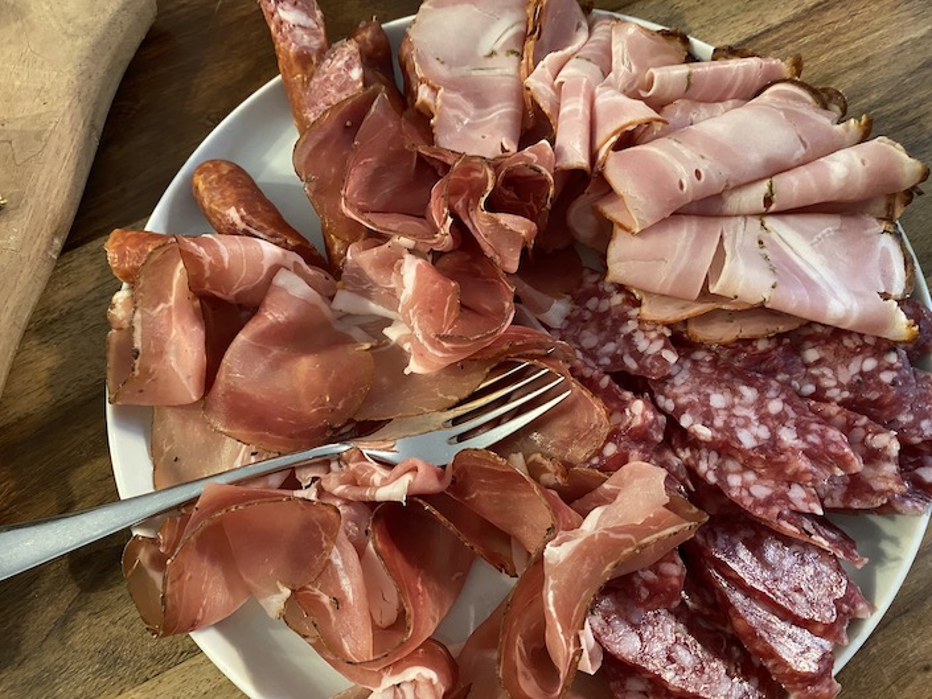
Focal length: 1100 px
- the pale pink ham at column 734, row 152 end-to-end length (cm): 9
- the salami slice at column 751, row 420 z distance from camera (cm): 36
- the salami slice at column 751, row 420 size along longest axis (cm): 7
- the pale pink ham at column 734, row 152 depth from viewpoint (cm): 37
